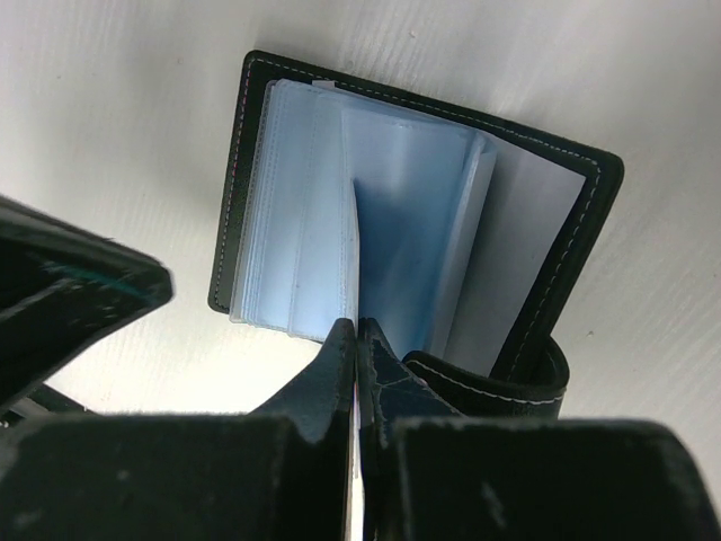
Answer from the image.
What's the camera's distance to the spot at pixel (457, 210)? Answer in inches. 6.1 inches
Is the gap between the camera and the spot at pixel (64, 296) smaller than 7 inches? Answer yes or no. yes
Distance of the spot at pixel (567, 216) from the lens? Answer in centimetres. 15.3 centimetres
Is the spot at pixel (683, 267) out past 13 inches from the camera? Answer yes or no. no
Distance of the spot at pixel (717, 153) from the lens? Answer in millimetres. 148 millimetres
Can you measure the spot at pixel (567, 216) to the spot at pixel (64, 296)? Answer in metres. 0.149 metres
